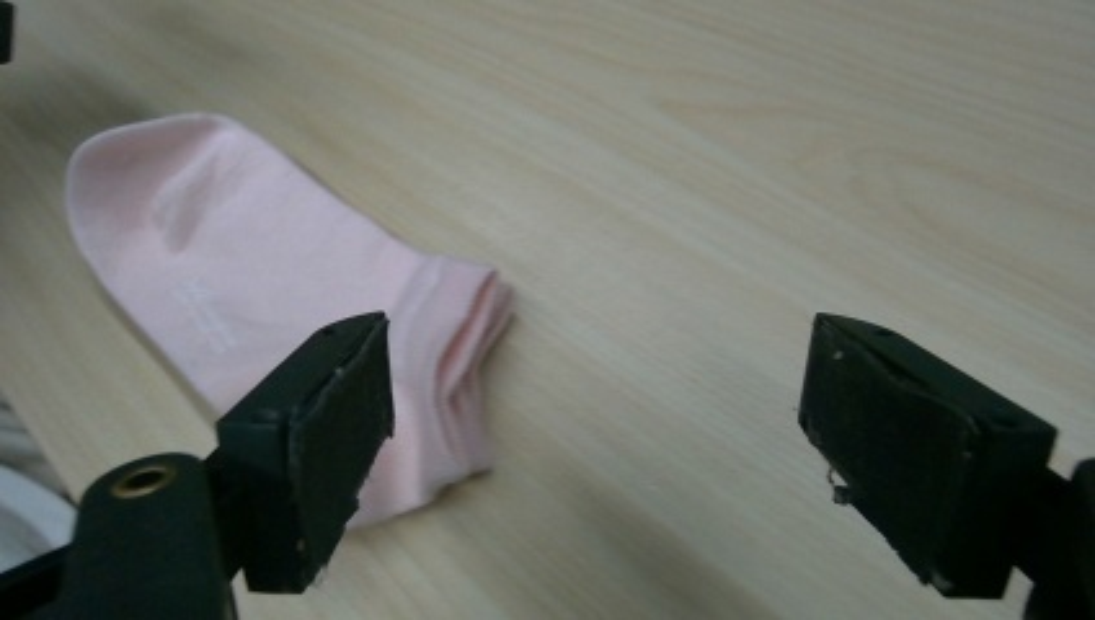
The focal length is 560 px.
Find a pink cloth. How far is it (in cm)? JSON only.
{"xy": [233, 257], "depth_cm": 20.6}
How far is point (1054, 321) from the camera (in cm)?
16.5
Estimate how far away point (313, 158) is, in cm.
23.5
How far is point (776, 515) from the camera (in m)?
0.149
